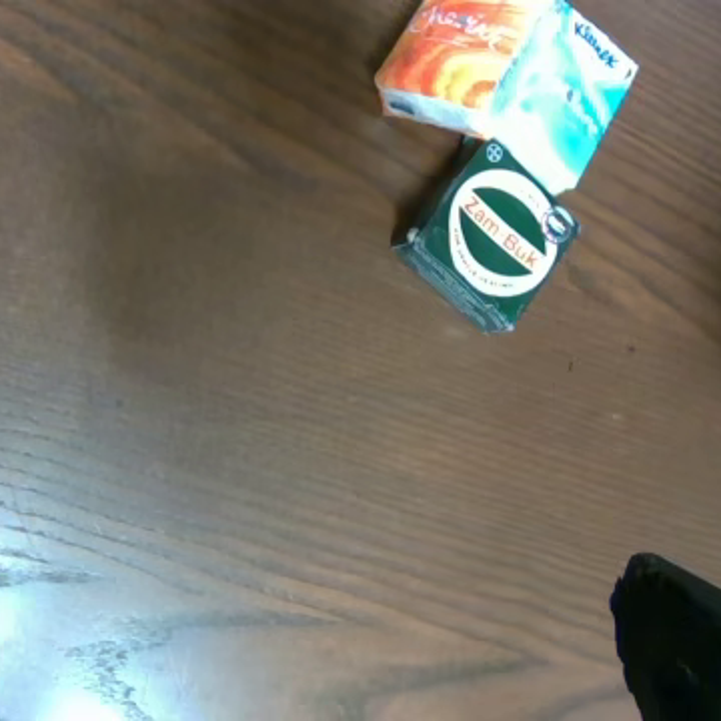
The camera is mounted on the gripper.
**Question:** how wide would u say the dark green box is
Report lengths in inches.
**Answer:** 2.4

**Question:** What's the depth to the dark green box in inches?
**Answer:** 11.2

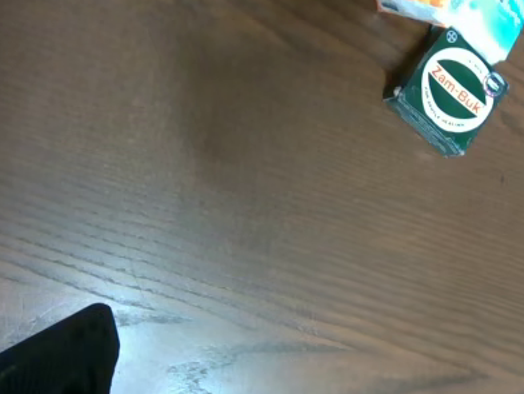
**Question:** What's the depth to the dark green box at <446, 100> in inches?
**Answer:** 11.2

